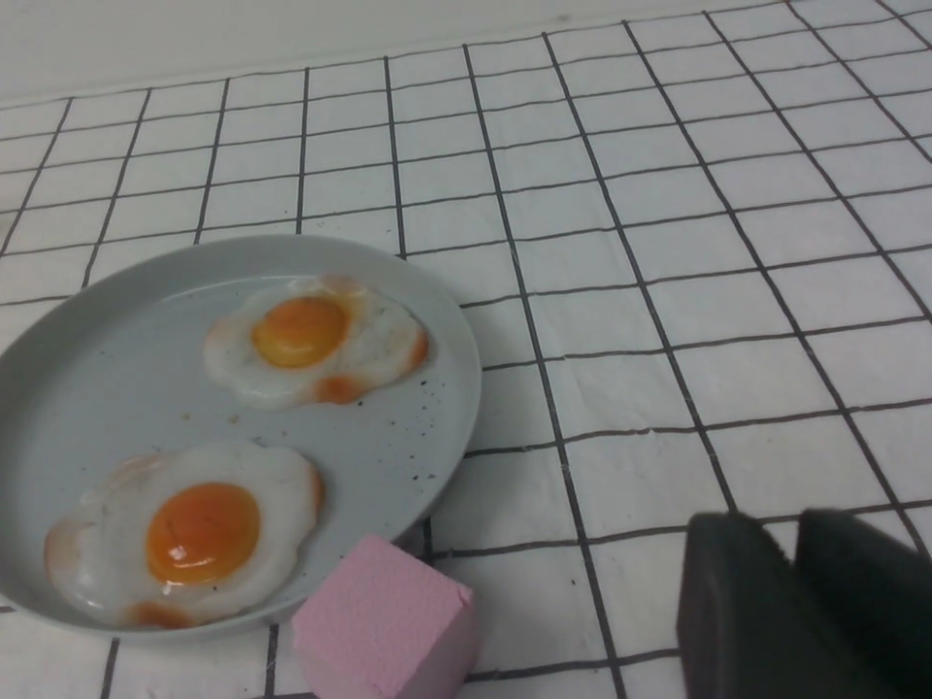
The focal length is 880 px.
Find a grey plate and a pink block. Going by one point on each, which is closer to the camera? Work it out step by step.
Grey plate: pixel (71, 388), depth: about 33.9 cm
Pink block: pixel (385, 625), depth: about 20.8 cm
Depths: 20.8 < 33.9
Closer to the camera: pink block
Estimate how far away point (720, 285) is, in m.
0.341
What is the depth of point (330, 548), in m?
0.270
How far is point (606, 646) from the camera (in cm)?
23.9
